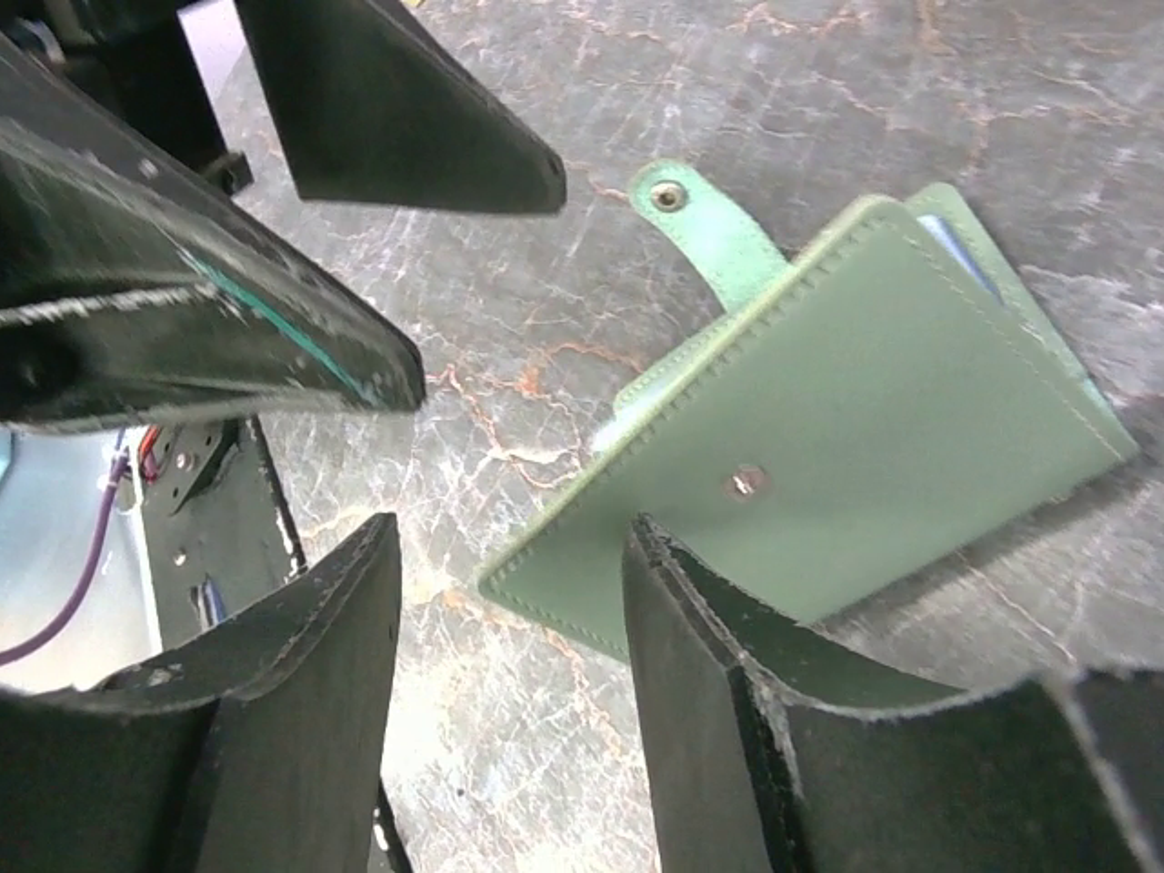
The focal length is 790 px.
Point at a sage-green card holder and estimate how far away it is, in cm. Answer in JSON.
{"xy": [879, 410], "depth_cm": 13.6}
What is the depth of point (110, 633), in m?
0.472
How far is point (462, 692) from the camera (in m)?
0.260
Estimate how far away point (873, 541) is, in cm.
15.6
